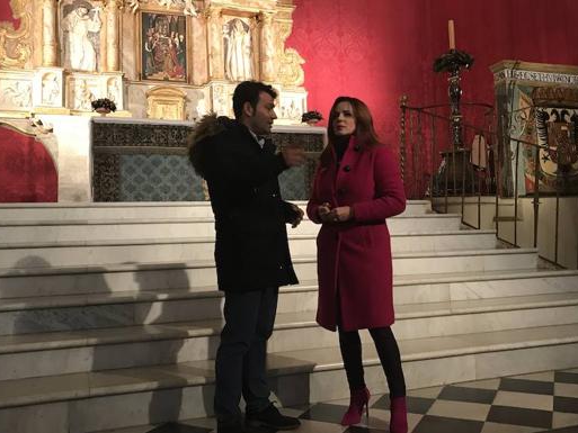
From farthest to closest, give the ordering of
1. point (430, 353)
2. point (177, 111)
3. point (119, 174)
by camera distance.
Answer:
1. point (177, 111)
2. point (119, 174)
3. point (430, 353)

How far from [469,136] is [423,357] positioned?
6.59 meters

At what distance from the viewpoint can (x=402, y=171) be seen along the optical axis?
5398 mm

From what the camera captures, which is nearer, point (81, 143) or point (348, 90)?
point (81, 143)

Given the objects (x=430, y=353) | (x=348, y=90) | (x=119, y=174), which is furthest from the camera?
(x=348, y=90)

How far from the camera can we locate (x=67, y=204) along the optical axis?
4096 mm

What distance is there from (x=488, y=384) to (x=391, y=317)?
1.00 metres

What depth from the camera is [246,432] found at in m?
2.17

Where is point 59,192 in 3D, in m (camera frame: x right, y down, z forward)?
(-2.25, -0.23, 5.60)

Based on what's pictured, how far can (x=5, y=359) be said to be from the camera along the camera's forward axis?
2.37 metres

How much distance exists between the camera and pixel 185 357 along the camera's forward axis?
2646mm

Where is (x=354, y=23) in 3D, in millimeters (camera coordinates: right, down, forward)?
(952, -2825, 8381)

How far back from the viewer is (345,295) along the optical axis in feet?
7.02

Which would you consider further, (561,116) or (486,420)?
(561,116)

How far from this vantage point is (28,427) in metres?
2.14

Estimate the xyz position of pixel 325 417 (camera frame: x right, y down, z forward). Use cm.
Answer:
(15, 83, 237)

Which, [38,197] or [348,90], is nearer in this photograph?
[38,197]

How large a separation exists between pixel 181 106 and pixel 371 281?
504 cm

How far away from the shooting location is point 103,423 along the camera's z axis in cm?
224

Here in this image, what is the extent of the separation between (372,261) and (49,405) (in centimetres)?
134

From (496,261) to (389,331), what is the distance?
212 cm

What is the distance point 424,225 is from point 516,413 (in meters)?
2.18

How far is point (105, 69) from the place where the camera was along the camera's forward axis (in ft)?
20.8
